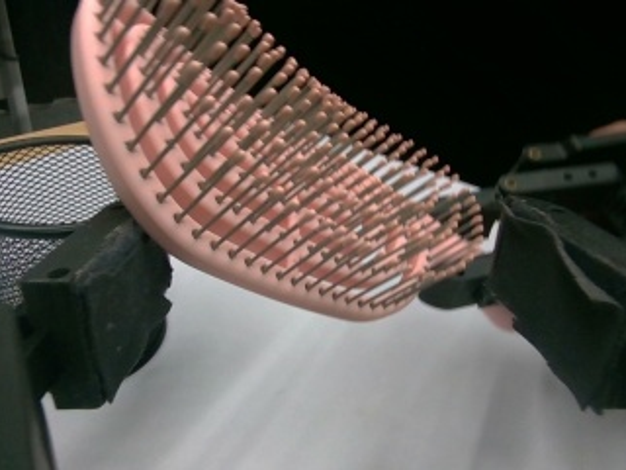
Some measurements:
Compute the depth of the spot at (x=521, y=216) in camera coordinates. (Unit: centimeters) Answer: It's roughly 9.2 cm from the lens.
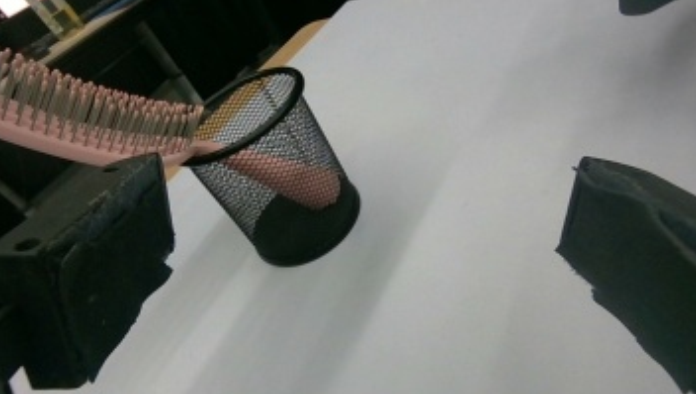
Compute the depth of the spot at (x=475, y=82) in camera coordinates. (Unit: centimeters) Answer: It's roughly 35.1 cm from the lens.
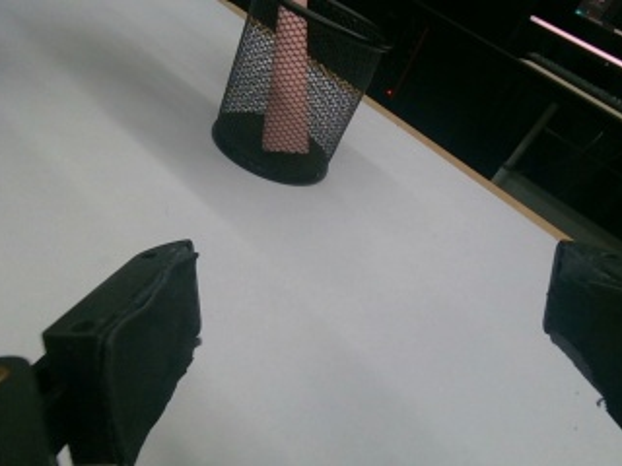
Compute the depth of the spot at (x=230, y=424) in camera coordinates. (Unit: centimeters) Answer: It's roughly 13.9 cm from the lens.
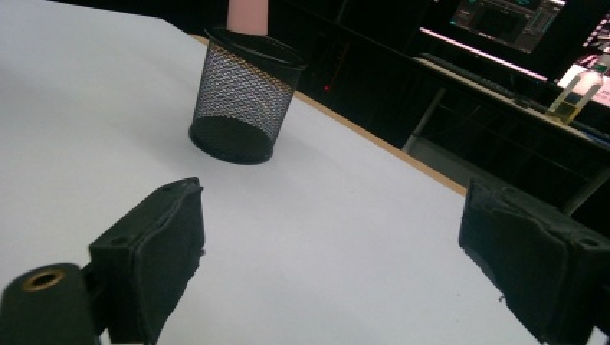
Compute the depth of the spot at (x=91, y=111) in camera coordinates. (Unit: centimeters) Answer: It's roughly 26.5 cm from the lens.
